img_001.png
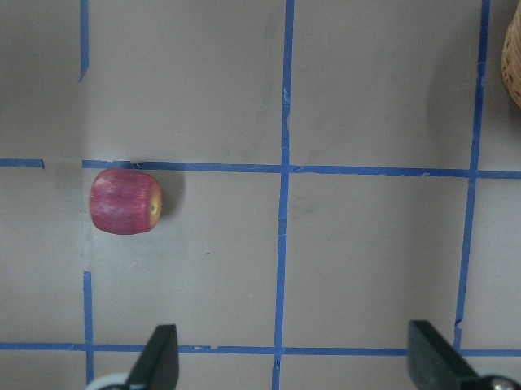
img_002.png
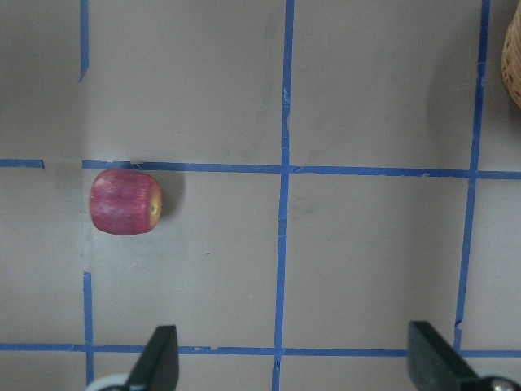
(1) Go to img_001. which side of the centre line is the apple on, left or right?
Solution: Left
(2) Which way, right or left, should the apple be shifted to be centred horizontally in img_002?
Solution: Right
